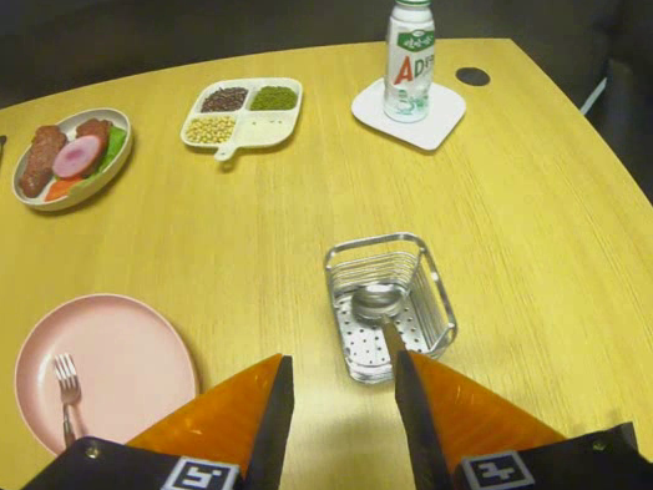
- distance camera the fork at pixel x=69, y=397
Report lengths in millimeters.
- about 299 mm
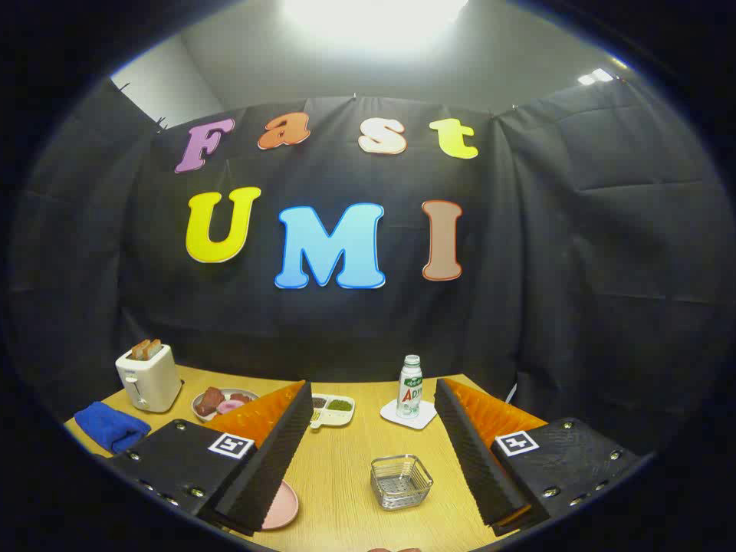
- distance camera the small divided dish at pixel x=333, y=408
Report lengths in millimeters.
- about 546 mm
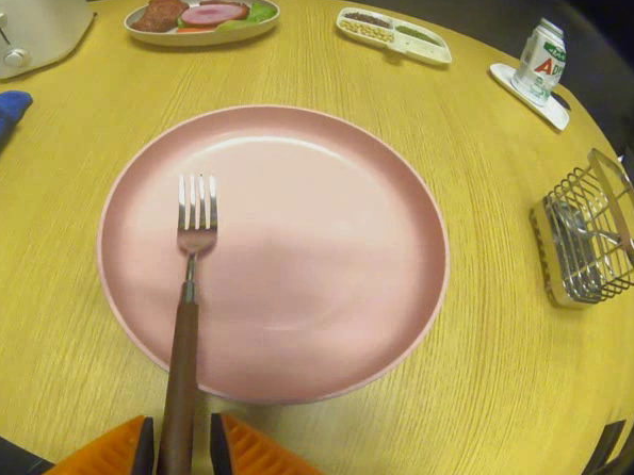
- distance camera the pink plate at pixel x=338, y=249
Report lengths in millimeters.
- about 213 mm
